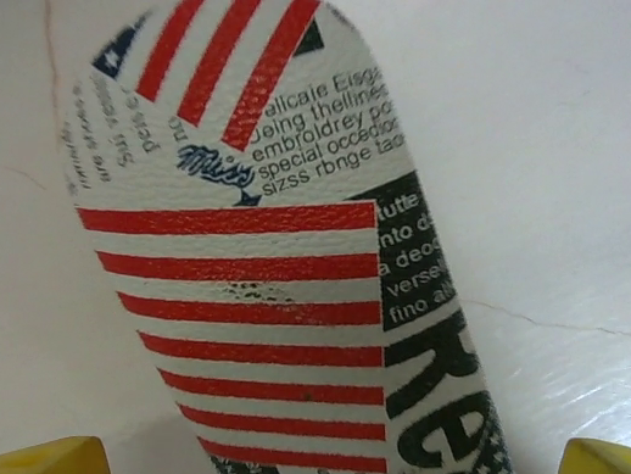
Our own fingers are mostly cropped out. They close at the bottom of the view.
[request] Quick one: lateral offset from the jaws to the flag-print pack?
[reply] left 0.9 centimetres
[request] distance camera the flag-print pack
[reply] 7.9 centimetres
